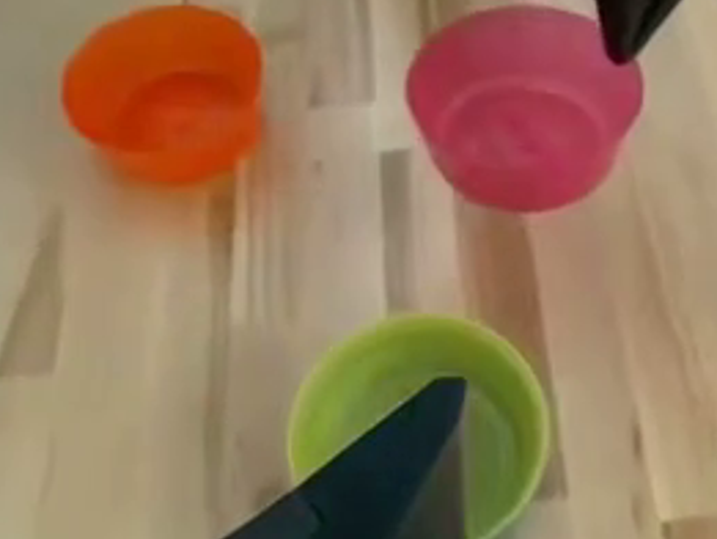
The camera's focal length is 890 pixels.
[request] Find the distance between pixel (278, 155) and the camera.
(A) 0.589 meters
(B) 1.260 meters
(C) 2.695 meters
[reply] A
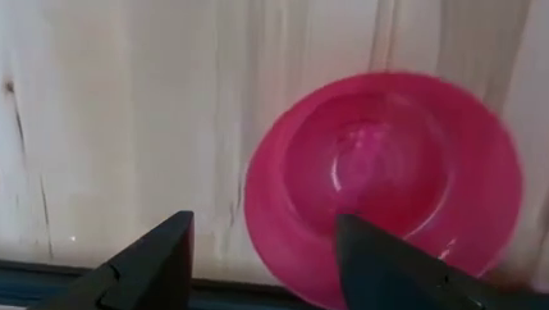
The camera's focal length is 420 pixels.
[request] Find the distance between pixel (118, 109) and the camera.
(A) 0.106 meters
(B) 0.232 meters
[reply] B
